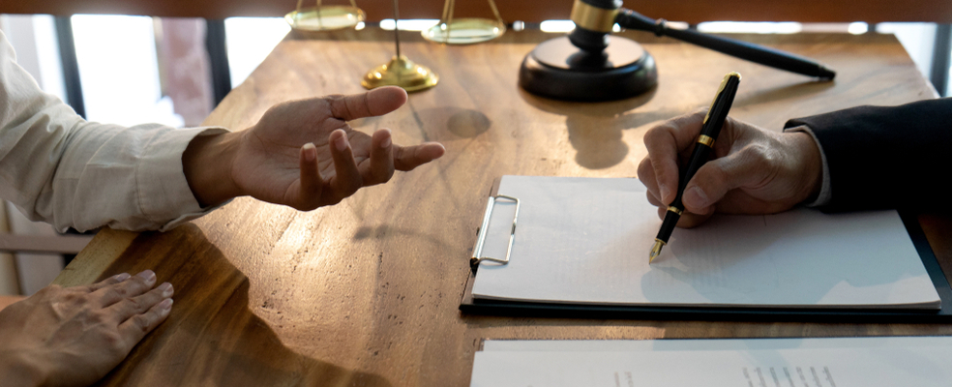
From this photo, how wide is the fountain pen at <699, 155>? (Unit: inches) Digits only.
0.4
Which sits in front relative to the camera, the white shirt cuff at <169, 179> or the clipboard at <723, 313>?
clipboard
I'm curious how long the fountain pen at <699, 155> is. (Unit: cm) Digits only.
14.4
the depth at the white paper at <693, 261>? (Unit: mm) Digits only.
587
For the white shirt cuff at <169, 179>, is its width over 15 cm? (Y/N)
N
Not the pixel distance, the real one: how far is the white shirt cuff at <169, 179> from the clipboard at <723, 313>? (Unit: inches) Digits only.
16.4
